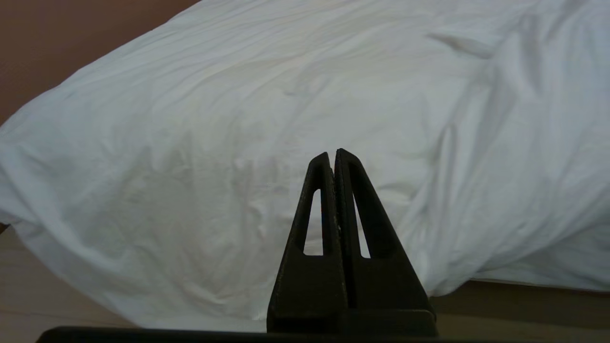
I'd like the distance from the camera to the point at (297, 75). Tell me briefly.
The point at (297, 75) sits 55.1 centimetres from the camera.
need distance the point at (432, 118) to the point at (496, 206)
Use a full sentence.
The 3D distance between the point at (432, 118) and the point at (496, 206) comes to 15.0 centimetres.
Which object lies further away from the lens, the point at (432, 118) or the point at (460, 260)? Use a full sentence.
Comparing how far the point at (432, 118) and the point at (460, 260) are from the camera, the farther is the point at (432, 118).
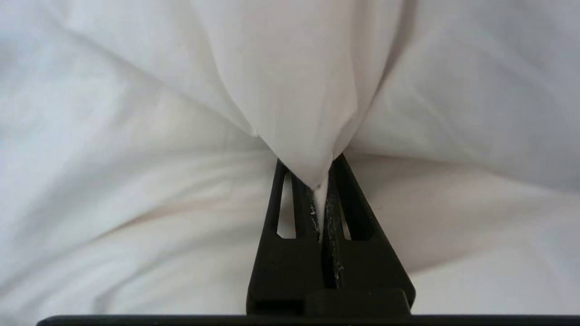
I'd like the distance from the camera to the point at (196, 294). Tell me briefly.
The point at (196, 294) sits 16.0 centimetres from the camera.
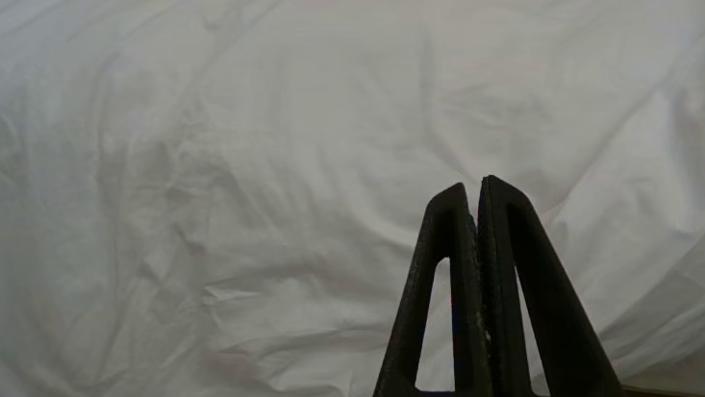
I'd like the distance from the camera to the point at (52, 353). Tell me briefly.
The point at (52, 353) sits 63.1 centimetres from the camera.
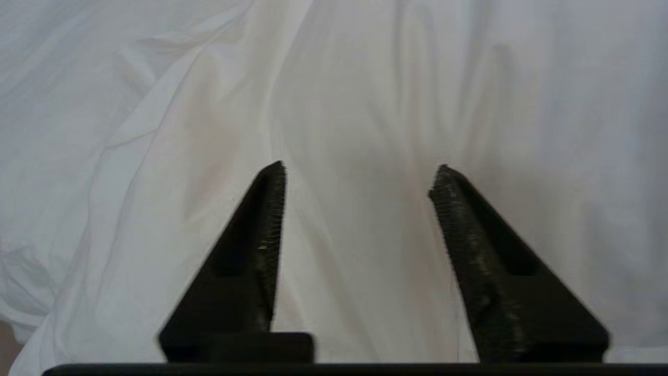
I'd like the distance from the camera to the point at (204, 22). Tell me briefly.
The point at (204, 22) sits 29.9 centimetres from the camera.
